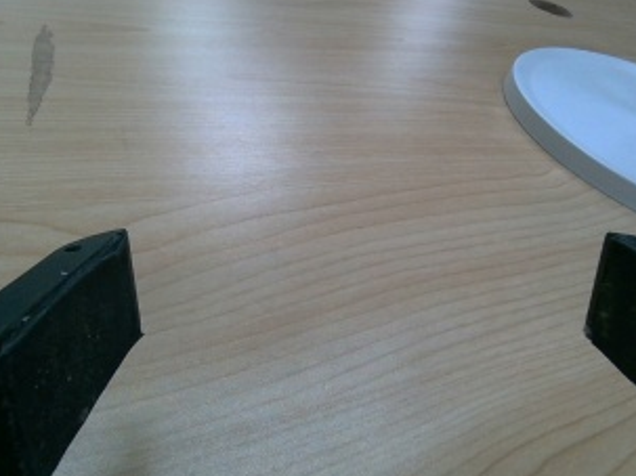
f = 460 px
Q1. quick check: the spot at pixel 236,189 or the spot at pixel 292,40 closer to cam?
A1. the spot at pixel 236,189

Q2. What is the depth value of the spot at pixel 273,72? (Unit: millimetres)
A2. 249 mm

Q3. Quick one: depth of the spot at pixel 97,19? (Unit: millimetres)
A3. 252 mm

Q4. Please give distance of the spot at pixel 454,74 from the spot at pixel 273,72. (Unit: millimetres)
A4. 125 mm

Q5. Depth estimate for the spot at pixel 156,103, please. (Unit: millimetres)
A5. 207 mm

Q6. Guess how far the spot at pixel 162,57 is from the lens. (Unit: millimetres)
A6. 237 mm

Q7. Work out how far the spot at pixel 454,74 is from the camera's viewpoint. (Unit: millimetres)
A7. 299 mm

